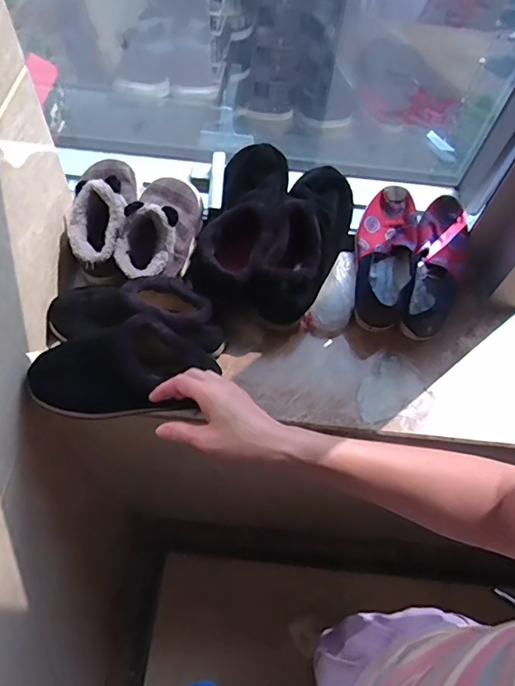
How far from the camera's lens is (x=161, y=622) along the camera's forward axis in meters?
1.268

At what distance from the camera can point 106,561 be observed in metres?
1.250

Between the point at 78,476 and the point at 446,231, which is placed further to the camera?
the point at 78,476

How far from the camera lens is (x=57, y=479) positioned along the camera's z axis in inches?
47.44

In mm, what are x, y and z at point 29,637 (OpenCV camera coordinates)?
(-545, 705, 1178)

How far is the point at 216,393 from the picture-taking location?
48.2 centimetres

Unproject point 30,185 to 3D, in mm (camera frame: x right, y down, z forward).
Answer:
(-274, -191, 595)

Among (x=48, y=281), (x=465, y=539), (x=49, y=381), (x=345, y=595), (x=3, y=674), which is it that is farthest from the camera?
(x=345, y=595)

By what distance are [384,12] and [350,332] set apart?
985 millimetres

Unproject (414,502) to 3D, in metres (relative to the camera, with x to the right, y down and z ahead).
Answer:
(0.144, 0.147, 0.453)

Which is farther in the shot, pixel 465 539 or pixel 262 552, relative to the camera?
pixel 262 552

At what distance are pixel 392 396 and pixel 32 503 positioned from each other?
3.073 ft

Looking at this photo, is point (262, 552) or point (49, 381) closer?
point (49, 381)

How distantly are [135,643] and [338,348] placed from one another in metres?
1.003

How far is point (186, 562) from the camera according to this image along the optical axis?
4.309 feet

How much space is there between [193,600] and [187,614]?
3.5cm

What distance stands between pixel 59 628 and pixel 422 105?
4.705 feet

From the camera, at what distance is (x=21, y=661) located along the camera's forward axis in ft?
3.833

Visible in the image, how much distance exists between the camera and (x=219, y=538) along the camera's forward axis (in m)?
1.337

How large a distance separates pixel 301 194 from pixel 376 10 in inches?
34.58

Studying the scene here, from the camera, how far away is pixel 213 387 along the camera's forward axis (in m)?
0.488

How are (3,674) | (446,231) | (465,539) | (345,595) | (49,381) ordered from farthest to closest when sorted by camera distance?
(345,595), (3,674), (446,231), (49,381), (465,539)

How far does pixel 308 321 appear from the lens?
72.2 centimetres
